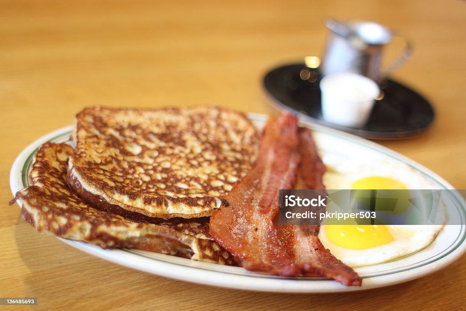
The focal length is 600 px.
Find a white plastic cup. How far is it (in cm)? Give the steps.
Position in the image: (347, 99)
Edge pixels: (321, 96), (374, 101)
Apparent span = sqrt((374 - 321)^2 + (101 - 96)^2) = 53 px
Actual span ≈ 4.4 cm
Depth = focal length * actual span / apparent span = 600 * 4.4 / 53 = 49.8 cm
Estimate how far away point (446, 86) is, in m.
0.599
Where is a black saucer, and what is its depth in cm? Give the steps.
Position in the image: (382, 117)
Edge pixels: (264, 83), (431, 121)
Apparent span = sqrt((431 - 264)^2 + (121 - 83)^2) = 171 px
Actual span ≈ 15.1 cm
Depth = focal length * actual span / apparent span = 600 * 15.1 / 171 = 53.0 cm
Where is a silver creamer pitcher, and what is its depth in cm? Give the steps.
Position in the image: (360, 49)
Edge pixels: (327, 44), (410, 55)
Apparent span = sqrt((410 - 327)^2 + (55 - 44)^2) = 84 px
Actual span ≈ 7.4 cm
Depth = focal length * actual span / apparent span = 600 * 7.4 / 84 = 52.9 cm
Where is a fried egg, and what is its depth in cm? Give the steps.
Position in the image: (372, 236)
Edge pixels: (356, 160), (387, 261)
Apparent span = sqrt((387 - 356)^2 + (261 - 160)^2) = 106 px
Actual span ≈ 6.4 cm
Depth = focal length * actual span / apparent span = 600 * 6.4 / 106 = 36.2 cm
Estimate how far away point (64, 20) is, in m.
0.648
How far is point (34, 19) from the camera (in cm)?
63.5
